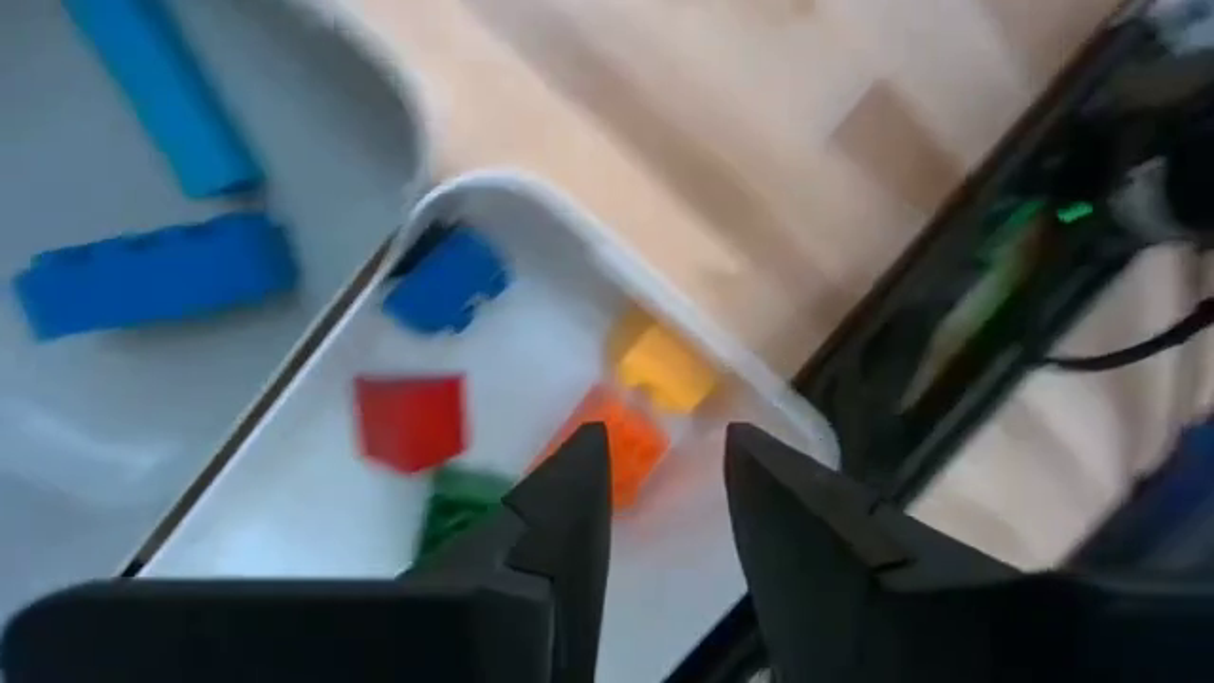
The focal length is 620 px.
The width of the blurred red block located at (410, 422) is 1.5 inches.
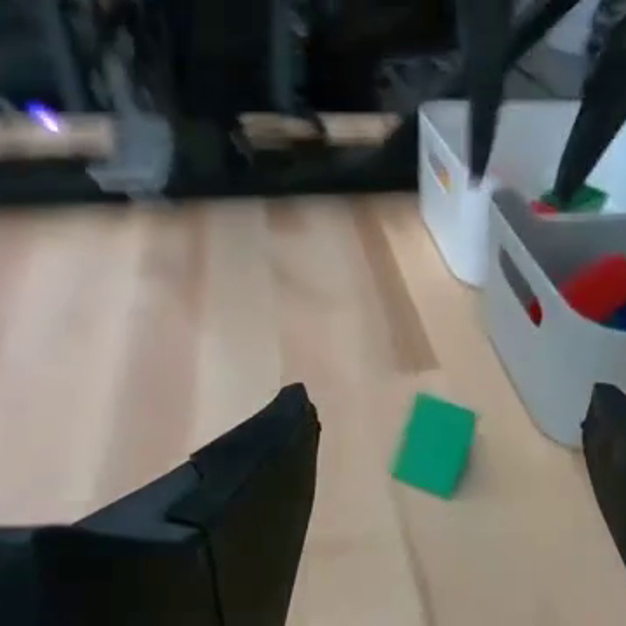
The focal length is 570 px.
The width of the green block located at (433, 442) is 1.3 inches.
